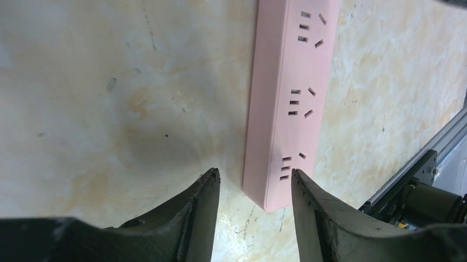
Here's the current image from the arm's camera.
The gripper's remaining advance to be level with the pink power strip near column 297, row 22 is 6 cm.
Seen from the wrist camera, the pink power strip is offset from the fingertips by 2 cm right.
